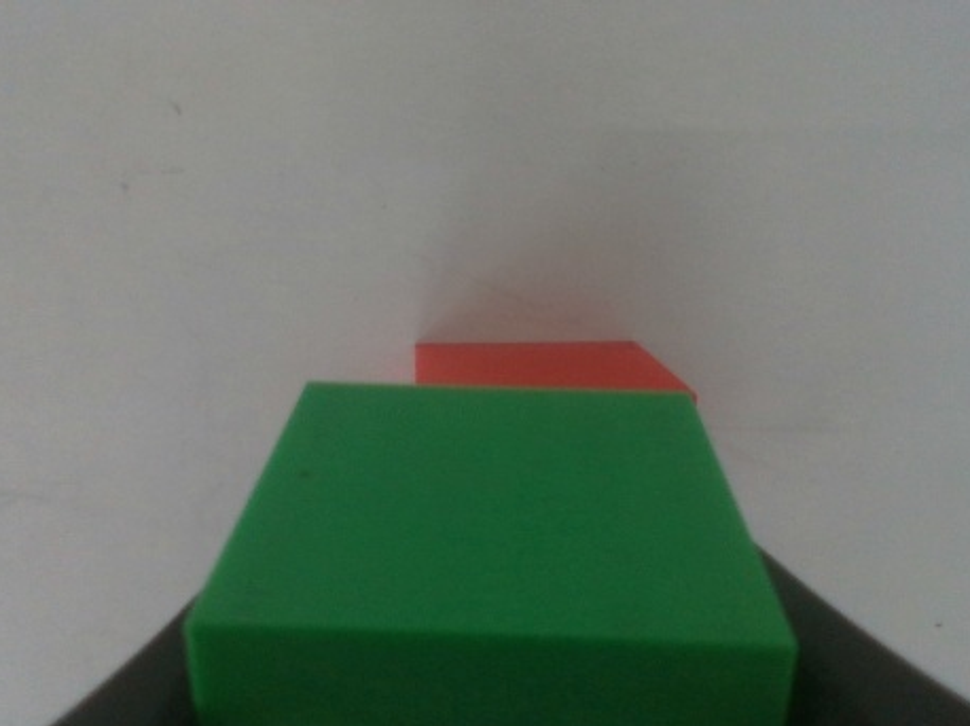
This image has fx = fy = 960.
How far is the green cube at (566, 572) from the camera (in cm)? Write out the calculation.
Physical size ≈ 5.3 cm
Endpoints: (214, 572), (763, 572)
Size in pixels = 763 - 214 = 549 px
Distance = focal length * physical size / size in pixels = 960 * 5.3 / 549 = 9.3 cm
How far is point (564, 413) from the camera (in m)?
0.126
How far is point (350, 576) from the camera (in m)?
0.088
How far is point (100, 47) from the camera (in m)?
0.196
